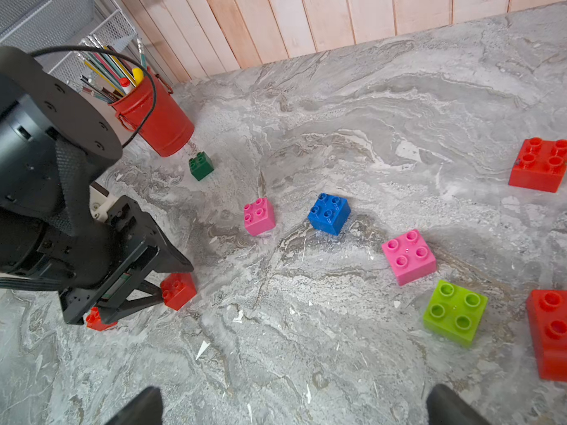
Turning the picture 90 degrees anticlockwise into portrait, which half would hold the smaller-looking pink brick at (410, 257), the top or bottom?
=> top
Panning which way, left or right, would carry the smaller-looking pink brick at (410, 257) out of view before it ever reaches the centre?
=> left
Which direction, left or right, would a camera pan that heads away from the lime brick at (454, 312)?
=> left
